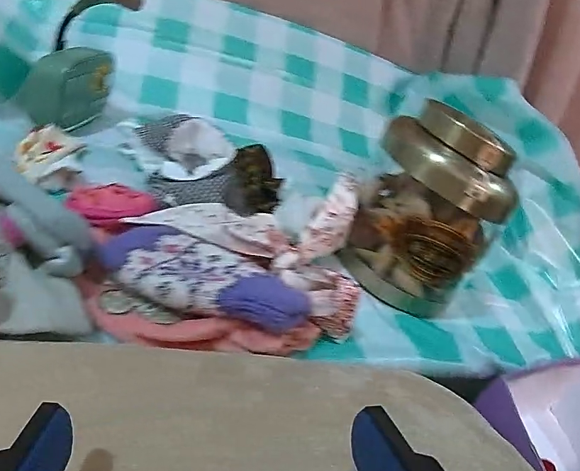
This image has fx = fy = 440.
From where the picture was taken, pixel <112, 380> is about 176 millimeters away.
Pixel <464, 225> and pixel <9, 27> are 565 millimeters apart.
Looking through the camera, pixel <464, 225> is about 337 millimeters away.
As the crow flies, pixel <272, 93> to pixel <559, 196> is 478 millimeters.
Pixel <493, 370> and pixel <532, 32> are 540 millimeters apart.
